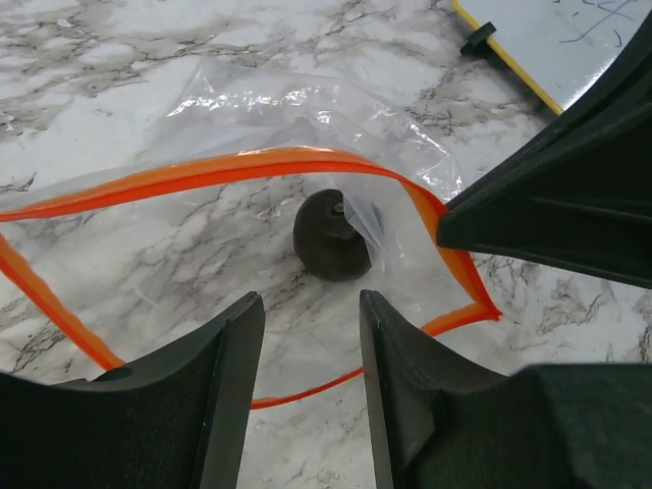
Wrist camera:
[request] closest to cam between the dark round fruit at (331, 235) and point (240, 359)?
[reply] point (240, 359)
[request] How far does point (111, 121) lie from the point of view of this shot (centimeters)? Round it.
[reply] 31 centimeters
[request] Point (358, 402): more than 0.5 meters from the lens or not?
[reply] nope
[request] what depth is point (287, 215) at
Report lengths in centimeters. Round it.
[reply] 31 centimeters
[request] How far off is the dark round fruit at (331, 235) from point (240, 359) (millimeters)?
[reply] 162 millimeters
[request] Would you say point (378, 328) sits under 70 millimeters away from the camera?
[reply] nope
